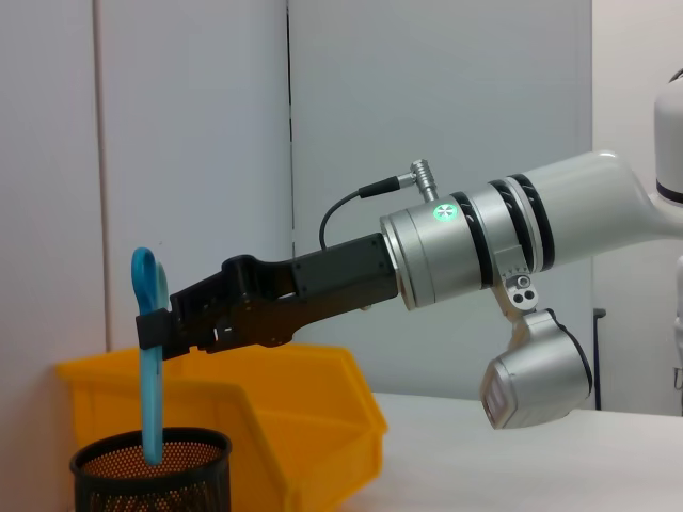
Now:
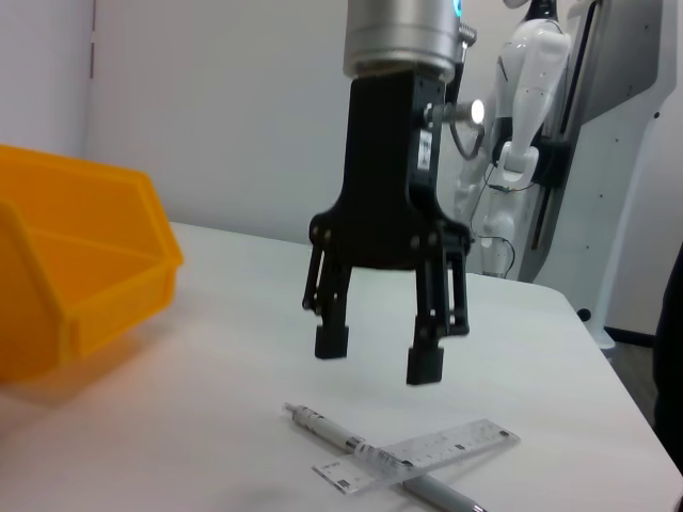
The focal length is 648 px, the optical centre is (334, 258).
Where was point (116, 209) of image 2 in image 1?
[325, 384]
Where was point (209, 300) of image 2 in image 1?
[417, 467]
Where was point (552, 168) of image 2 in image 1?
out of view
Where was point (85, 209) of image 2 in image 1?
[299, 387]
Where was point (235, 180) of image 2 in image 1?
[429, 346]
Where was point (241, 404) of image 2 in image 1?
out of view
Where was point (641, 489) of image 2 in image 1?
out of view
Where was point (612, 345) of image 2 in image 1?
out of view
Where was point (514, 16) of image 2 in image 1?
out of view
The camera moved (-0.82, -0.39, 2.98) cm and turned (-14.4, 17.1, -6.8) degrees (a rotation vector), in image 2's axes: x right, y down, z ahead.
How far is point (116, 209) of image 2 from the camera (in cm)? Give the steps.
Match in image 1: (325, 384)
Lens distortion: small
Corrected for the turn = (325, 384) rotated by (14.4, -17.1, 6.8) degrees = (120, 207)
Disparity in x = 120 - 116 = 4 px, too small to triangulate
Depth ≈ 48.8 cm
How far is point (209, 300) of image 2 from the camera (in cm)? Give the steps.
Match in image 1: (417, 467)
Lens distortion: small
Corrected for the turn = (417, 467) rotated by (14.4, -17.1, 6.8) degrees = (207, 294)
Disparity in y = 294 - 300 = -6 px, too small to triangulate
Depth ≈ 59.1 cm
